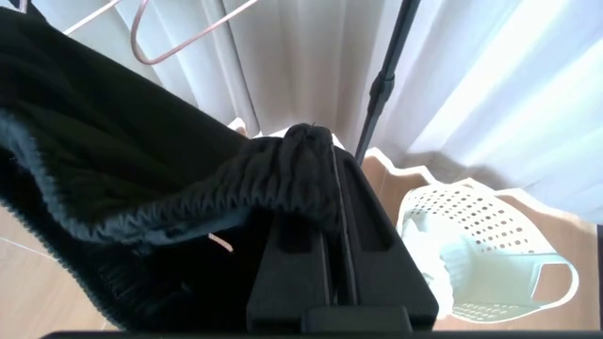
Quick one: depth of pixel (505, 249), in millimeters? 1008 millimeters
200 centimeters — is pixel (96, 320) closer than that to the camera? yes
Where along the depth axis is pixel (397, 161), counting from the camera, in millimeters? 1283 millimeters
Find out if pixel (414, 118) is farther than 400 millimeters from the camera yes
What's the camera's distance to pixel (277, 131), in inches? 53 inches
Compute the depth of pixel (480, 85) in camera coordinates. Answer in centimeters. 78 centimeters
